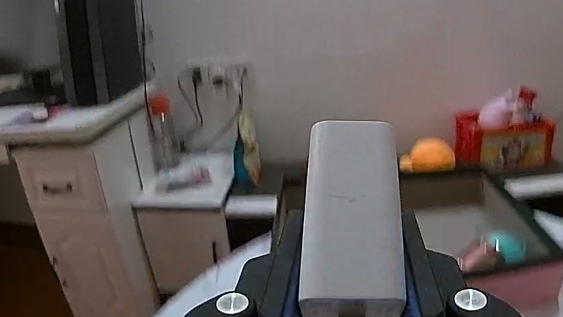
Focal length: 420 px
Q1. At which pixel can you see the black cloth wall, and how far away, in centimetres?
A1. I can't tell, because I don't see any black cloth wall.

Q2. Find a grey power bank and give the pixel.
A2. (351, 210)

